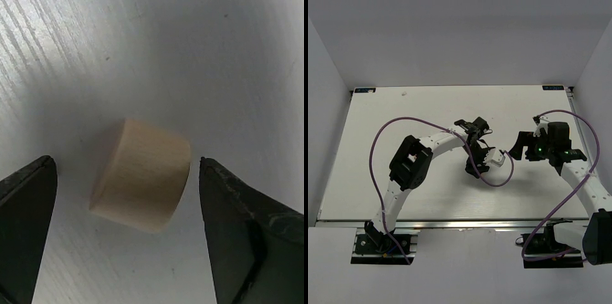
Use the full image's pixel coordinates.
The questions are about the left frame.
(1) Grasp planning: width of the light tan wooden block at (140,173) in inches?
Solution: 1.2
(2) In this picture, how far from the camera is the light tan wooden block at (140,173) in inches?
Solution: 5.3
